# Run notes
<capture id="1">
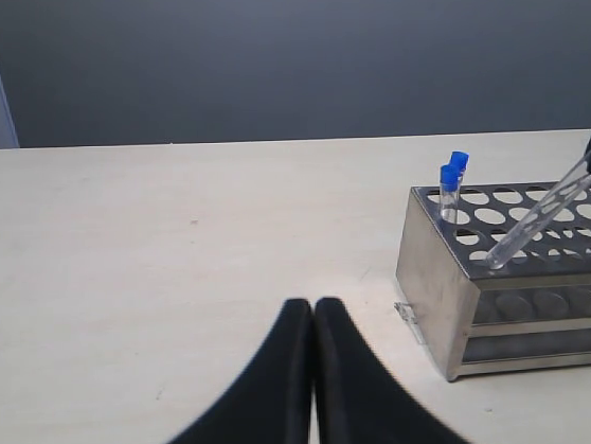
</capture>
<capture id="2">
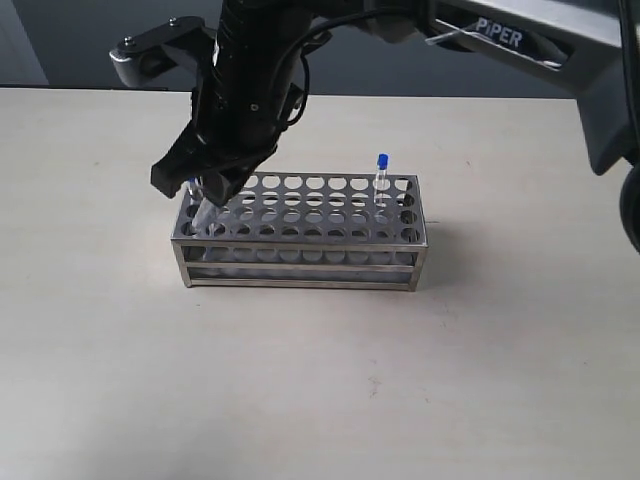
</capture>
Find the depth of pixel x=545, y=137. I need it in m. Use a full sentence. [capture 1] Seen from the camera, pixel x=545, y=137 lies at a depth of 0.743m.
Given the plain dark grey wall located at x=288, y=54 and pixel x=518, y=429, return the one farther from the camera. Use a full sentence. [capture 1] Of the plain dark grey wall located at x=288, y=54 and pixel x=518, y=429, the camera is farther from the plain dark grey wall located at x=288, y=54.
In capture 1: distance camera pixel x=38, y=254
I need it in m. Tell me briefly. Along the camera's viewing axis, pixel x=38, y=254 is 0.481m out.
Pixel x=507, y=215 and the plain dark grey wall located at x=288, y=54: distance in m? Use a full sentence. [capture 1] Pixel x=507, y=215 and the plain dark grey wall located at x=288, y=54 are 0.616m apart.
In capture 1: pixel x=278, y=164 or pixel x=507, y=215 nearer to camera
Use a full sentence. Pixel x=278, y=164 and pixel x=507, y=215 differ in depth, and the closer of them is pixel x=507, y=215.
